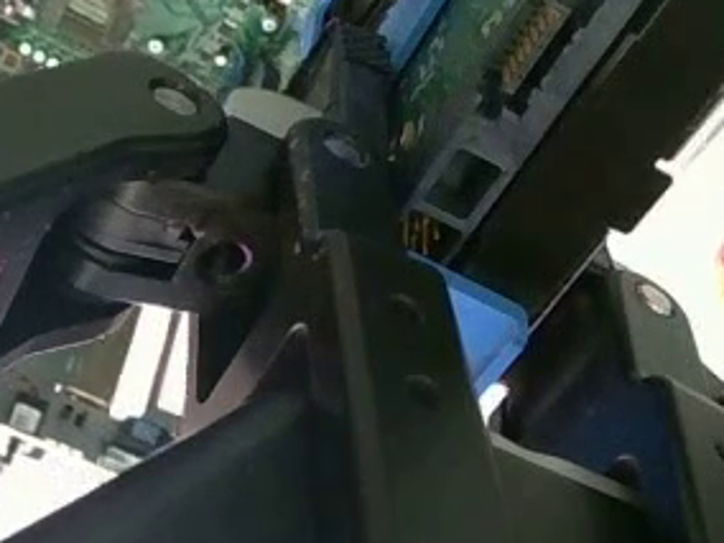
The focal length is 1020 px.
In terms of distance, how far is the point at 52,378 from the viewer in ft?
1.564

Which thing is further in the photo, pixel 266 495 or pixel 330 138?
pixel 330 138

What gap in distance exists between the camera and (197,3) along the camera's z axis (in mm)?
476

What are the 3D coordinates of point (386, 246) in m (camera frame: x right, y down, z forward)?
(0.002, -0.003, 0.099)

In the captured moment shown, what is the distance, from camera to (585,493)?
0.298 feet

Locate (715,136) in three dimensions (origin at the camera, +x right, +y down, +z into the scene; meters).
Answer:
(0.190, -0.073, 0.536)

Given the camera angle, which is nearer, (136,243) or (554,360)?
(136,243)

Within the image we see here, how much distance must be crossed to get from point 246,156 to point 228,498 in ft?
0.165

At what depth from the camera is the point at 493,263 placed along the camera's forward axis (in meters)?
0.121

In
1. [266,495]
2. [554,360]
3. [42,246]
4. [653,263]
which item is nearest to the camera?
[266,495]

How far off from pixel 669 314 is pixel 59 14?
421mm

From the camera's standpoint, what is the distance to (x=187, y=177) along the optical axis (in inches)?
4.23

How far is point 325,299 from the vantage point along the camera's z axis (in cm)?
8.8

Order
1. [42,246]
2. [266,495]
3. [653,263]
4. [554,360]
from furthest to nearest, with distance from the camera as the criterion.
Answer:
[653,263], [554,360], [42,246], [266,495]

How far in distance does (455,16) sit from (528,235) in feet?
0.108

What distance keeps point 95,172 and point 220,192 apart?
0.019 m

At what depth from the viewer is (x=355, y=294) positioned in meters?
0.088

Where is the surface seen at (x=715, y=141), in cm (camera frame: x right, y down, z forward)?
(19.0, -7.0, 53.7)

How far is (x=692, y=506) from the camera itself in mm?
86

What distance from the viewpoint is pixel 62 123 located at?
0.095 m

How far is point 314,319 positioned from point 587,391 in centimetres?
4.2

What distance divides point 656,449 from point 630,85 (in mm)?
38

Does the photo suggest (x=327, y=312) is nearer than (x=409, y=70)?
Yes
